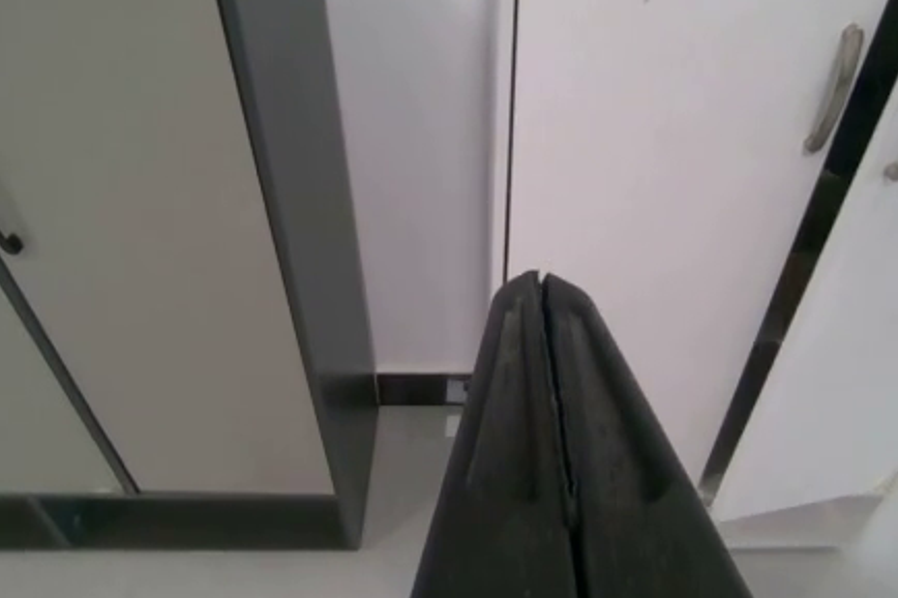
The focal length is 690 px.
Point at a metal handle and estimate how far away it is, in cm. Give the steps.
Position in the image: (853, 36)
Opposite edges: (815, 152), (858, 27)
Size in the image = √((858 − 815)² + (152 − 27)²) = 132 px
Physical size ≈ 9.2 cm
Distance from the camera = focal length × physical size / size in the image = 690 × 9.2 / 132 = 48.1 cm
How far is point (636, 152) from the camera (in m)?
0.527
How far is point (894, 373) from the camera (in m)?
0.716
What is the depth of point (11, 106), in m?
0.498
